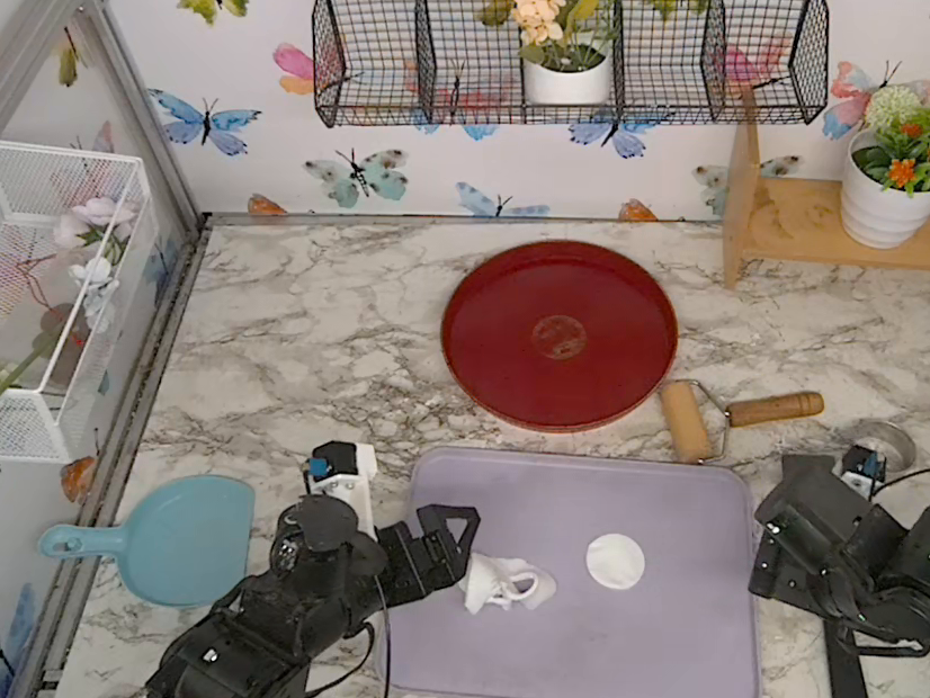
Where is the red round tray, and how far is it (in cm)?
(555, 334), 110.5 cm
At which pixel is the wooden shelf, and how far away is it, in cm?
(799, 224), 113.0 cm
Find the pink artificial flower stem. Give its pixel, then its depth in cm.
(96, 283), 71.7 cm
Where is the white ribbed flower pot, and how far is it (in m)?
(875, 216), 1.059 m
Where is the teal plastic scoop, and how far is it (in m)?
(178, 542), 0.921 m
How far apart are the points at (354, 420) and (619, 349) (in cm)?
34.1
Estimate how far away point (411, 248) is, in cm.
121.0
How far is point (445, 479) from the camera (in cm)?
97.3
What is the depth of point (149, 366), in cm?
113.1
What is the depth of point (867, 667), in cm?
84.5
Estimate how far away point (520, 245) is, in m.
1.17
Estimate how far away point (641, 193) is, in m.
1.22
